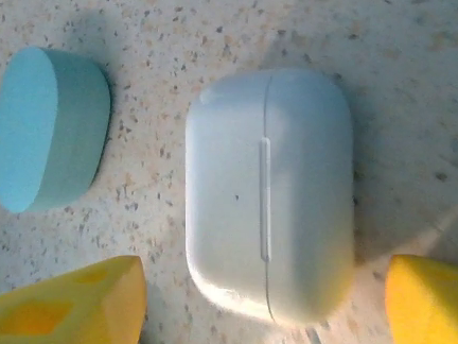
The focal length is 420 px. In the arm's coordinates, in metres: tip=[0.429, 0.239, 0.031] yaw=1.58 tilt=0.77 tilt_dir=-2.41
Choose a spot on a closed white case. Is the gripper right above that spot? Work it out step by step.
Closed white case: pixel (268, 193)
Where the gripper would land: (265, 277)
Offset right in the picture: about 0.003 m
Offset up in the picture: about 0.019 m
Picture right, in the arm's axes = (cos(yaw), sin(yaw)) = (cos(1.58), sin(1.58)) = (-0.009, 1.000)
Picture up, in the arm's axes = (-sin(yaw), cos(yaw)) = (-1.000, -0.009)
Move = offset right * picture right + offset up * picture up = 0.003 * (-0.009, 1.000) + 0.019 * (-1.000, -0.009) = (-0.019, 0.003) m
New position = tip + move = (0.429, 0.239) + (-0.019, 0.003) = (0.410, 0.242) m
Distance to move = sqrt((-0.019)^2 + 0.003^2) = 0.019 m
Lined up (within 0.02 m)? 0.019 < 0.02, so yes
